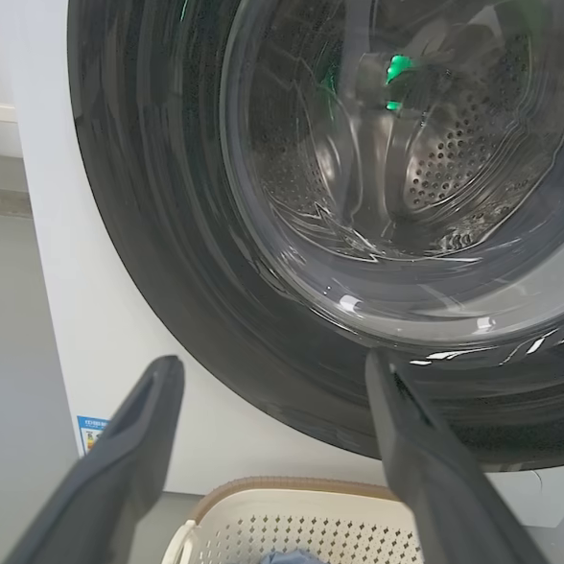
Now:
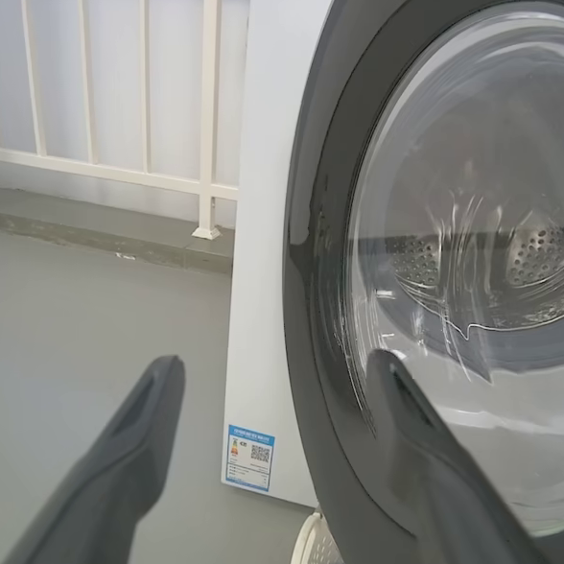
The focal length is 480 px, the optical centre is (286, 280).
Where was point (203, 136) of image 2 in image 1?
hidden
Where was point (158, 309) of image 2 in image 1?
[10, 270]
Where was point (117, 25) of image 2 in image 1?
out of view
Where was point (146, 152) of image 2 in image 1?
out of view
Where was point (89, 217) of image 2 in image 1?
out of view
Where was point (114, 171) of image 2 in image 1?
out of view
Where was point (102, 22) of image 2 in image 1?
out of view
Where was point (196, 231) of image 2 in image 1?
hidden
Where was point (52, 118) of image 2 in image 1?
out of view
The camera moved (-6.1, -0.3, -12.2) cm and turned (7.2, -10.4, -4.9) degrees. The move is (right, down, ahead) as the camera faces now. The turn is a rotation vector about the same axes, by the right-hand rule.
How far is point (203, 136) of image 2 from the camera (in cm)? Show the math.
Same point in image 1: hidden, so can't triangulate
Depth ≈ 121.8 cm
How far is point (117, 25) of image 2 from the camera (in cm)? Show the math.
Same point in image 1: out of view, so can't triangulate
Depth ≈ 116.1 cm
